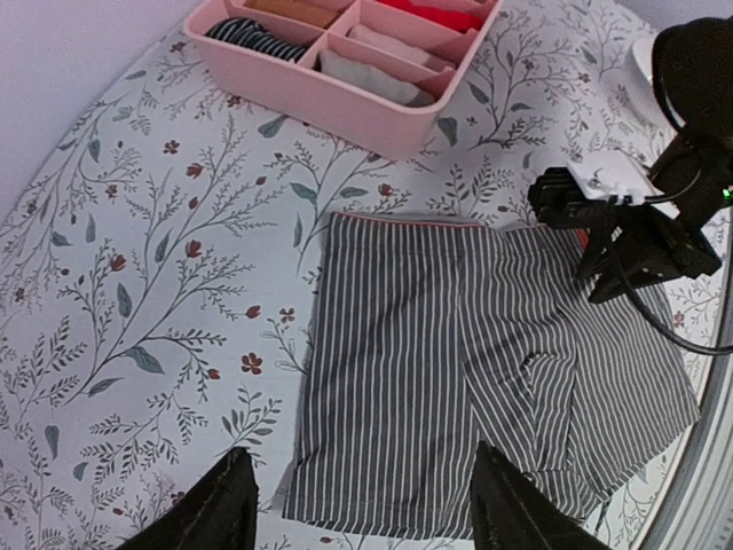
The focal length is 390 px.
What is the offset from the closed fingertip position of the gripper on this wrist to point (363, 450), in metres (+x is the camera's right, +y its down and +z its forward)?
(0.000, 0.079, 0.169)

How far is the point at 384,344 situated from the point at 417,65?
215 mm

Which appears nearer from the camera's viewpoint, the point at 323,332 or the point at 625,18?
the point at 323,332

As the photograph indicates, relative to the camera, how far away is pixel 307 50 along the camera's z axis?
0.275 metres

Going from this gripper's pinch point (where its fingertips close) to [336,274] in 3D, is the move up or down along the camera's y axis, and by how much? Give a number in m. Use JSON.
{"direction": "up", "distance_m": 0.048}

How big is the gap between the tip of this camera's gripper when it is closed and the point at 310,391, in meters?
0.186

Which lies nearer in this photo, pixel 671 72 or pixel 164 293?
pixel 671 72

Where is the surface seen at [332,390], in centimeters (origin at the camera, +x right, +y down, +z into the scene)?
(-2.2, 8.7, 27.4)

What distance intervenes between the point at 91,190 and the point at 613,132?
21.48 inches

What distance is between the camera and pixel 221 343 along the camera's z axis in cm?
28.0

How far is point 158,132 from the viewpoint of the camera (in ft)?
1.077

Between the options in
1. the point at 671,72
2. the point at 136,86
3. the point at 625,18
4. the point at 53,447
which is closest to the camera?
the point at 671,72

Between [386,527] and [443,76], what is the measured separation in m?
0.343

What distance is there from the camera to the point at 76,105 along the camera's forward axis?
0.320 meters

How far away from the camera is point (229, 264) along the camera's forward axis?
29.6 cm

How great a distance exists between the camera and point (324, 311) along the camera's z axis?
28.8 centimetres

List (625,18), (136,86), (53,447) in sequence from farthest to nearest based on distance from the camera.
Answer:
(625,18) → (136,86) → (53,447)

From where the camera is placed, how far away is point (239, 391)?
0.888 feet

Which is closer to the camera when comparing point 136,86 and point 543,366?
point 543,366

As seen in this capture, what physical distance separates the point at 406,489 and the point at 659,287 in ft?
0.983

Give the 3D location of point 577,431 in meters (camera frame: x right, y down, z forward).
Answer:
(0.176, 0.133, 0.269)

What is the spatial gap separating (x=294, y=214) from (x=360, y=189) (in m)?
0.057

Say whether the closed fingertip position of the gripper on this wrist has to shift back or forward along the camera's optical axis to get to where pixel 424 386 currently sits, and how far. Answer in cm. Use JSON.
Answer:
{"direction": "forward", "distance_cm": 18.4}

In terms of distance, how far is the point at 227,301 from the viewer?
288mm

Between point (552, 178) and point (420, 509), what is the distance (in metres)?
0.244

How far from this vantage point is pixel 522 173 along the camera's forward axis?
33.0cm

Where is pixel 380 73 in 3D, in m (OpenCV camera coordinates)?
(0.014, -0.153, 0.280)
